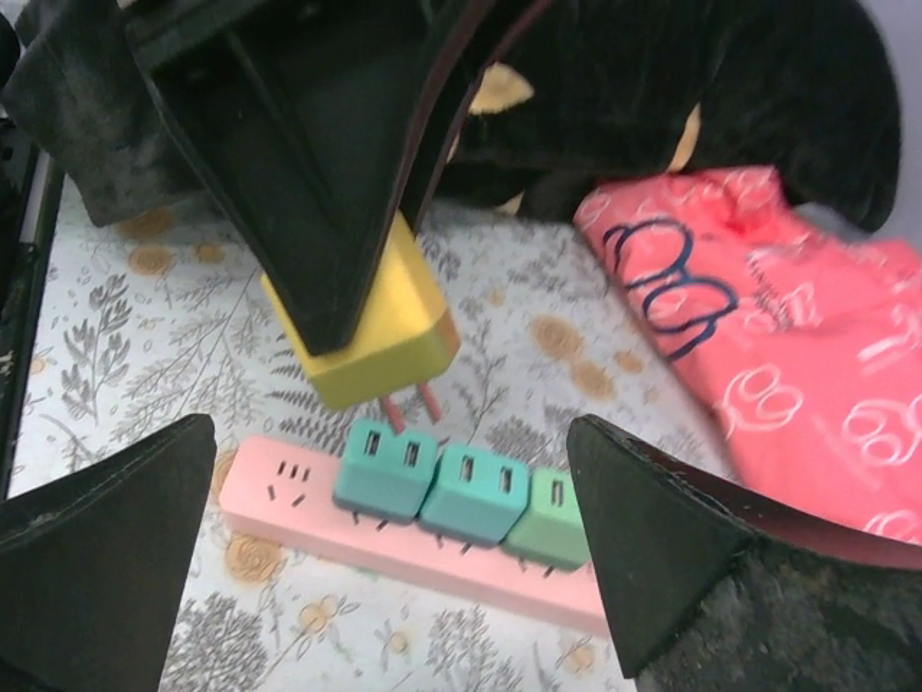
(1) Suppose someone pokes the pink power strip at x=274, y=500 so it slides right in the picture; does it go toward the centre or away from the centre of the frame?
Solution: Toward the centre
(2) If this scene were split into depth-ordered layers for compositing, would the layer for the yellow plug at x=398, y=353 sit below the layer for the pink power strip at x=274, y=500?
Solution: No
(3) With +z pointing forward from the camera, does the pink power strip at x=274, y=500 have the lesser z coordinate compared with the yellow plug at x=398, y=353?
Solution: No
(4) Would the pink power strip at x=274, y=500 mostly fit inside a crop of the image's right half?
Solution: No
